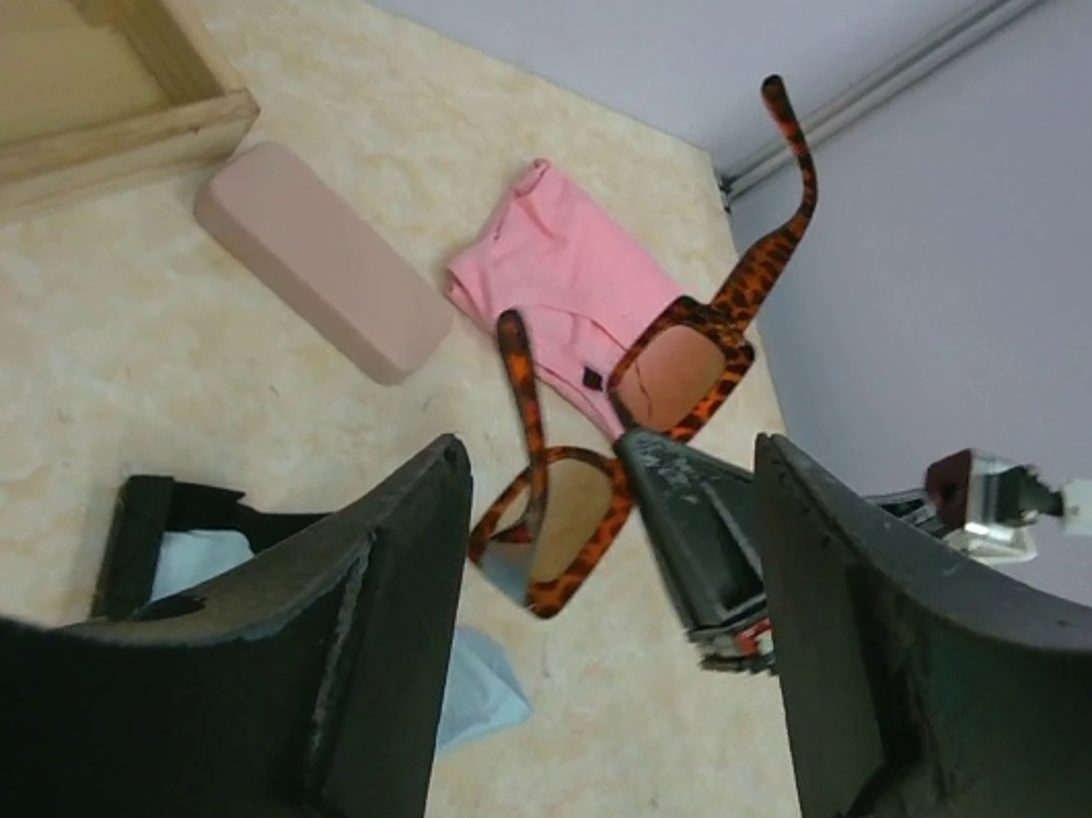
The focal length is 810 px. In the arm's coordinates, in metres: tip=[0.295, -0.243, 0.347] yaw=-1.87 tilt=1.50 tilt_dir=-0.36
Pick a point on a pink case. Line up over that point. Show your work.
Pink case: pixel (272, 212)
Spot straight below the gripper: (122, 709)
Error right in the picture ≈ -0.015 m, after correcting for the viewing angle (in raw pixels, the point is right of the landing spot)
Error up in the picture ≈ 0.267 m
Picture right, in the arm's axes = (cos(yaw), sin(yaw)) = (cos(-1.87), sin(-1.87)) = (-0.295, -0.956)
Picture up, in the arm's axes = (-sin(yaw), cos(yaw)) = (0.956, -0.295)
Move = error right × picture right + error up × picture up = -0.015 × (-0.295, -0.956) + 0.267 × (0.956, -0.295) = (0.260, -0.064) m
Goal = tip + move = (0.295, -0.243) + (0.260, -0.064) = (0.555, -0.307) m
Length of the move = √(0.260² + (-0.064)²) = 0.268 m
Already lined up (within 0.02 m)? 0.268 ≥ 0.02, so no
